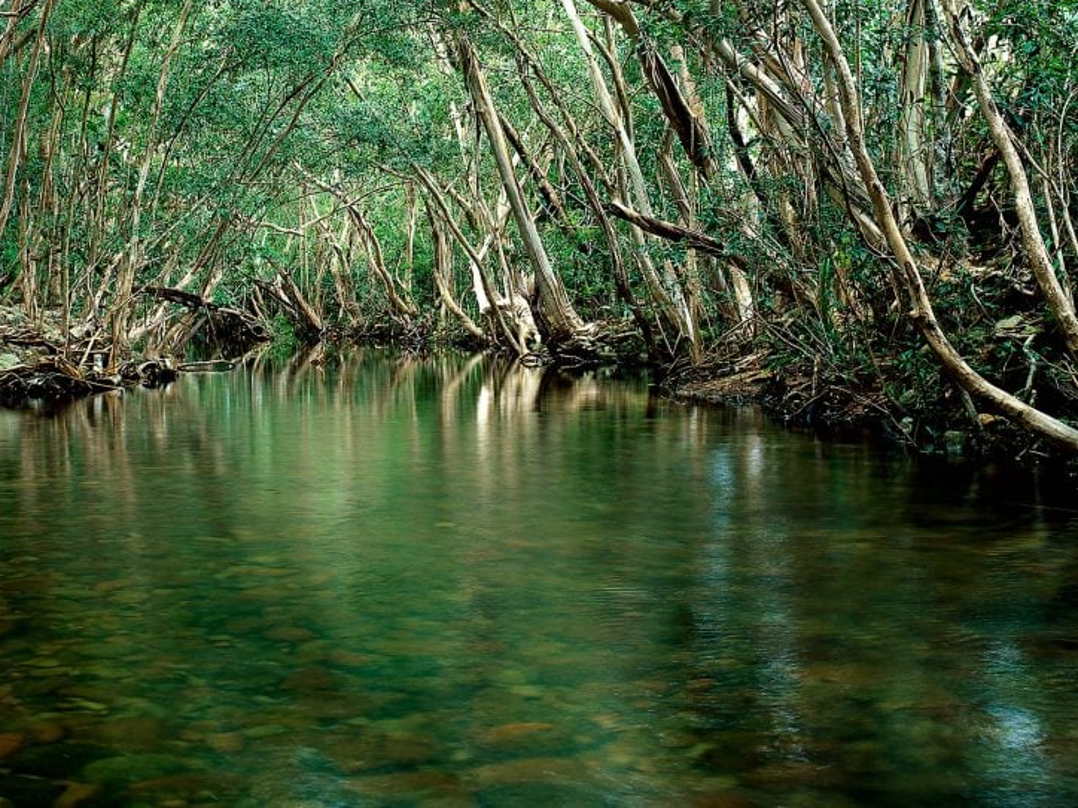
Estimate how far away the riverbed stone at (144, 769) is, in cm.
496.5
